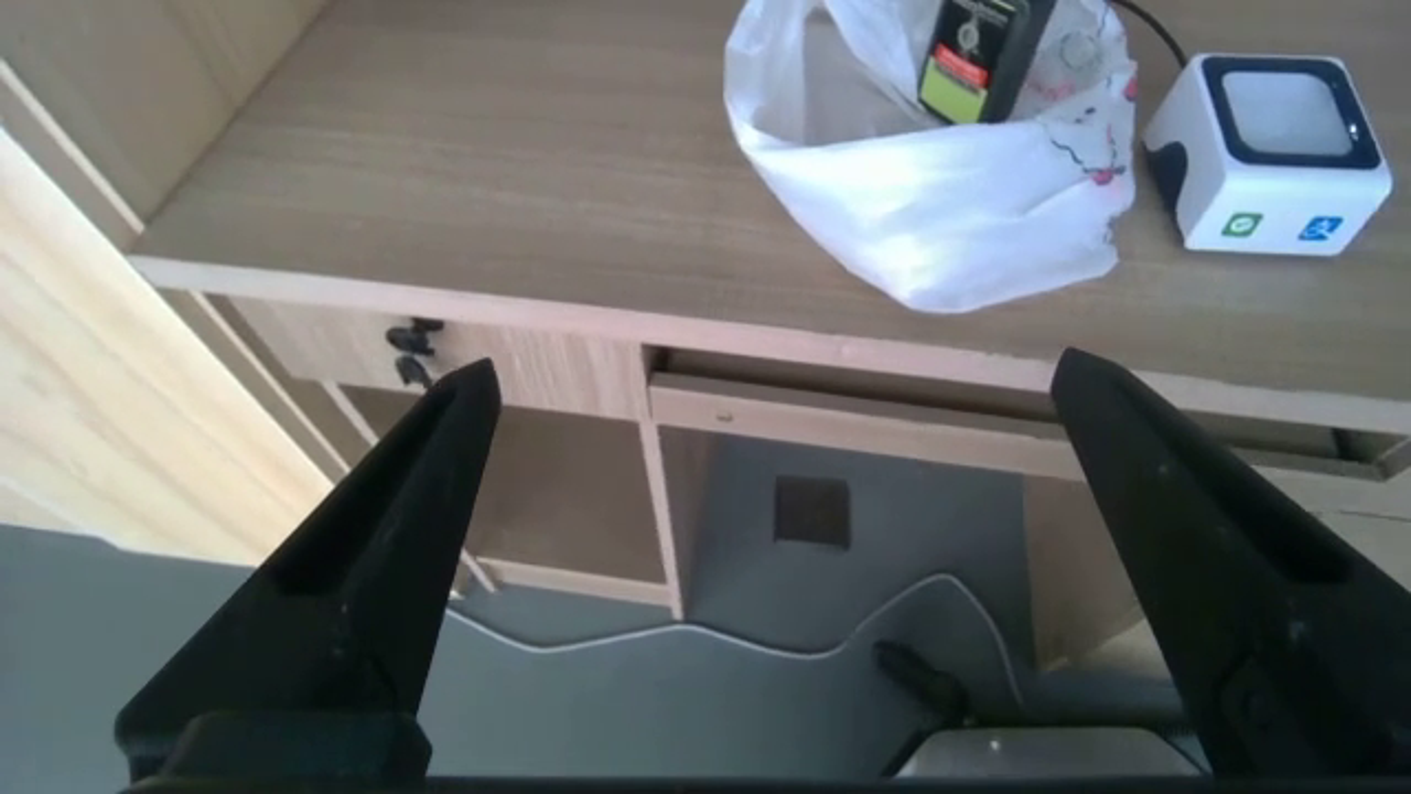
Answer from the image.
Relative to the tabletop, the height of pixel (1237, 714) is 232 mm.
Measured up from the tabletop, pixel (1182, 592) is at 230 mm.
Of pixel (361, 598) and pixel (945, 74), pixel (945, 74) is lower.
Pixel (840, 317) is 0 mm above the tabletop.
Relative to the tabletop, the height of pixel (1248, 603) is 241 mm.
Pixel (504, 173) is 0 mm above the tabletop.
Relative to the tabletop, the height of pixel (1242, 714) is 233 mm.
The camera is 322 mm above the tabletop.
